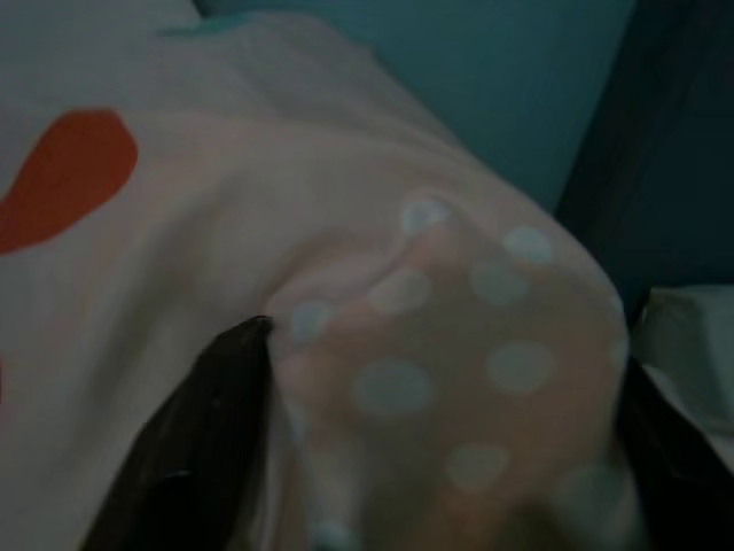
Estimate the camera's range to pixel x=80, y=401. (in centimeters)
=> approximately 9.3 cm
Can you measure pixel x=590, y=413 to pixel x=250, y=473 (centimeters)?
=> approximately 6.0 cm
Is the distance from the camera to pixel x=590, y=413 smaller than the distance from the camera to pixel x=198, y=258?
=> yep
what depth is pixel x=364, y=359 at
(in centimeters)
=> approximately 8.1 cm
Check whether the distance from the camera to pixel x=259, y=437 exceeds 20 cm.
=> nope
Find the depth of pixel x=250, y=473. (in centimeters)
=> approximately 8.5 cm
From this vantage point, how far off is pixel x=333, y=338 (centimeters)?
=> approximately 8.5 cm
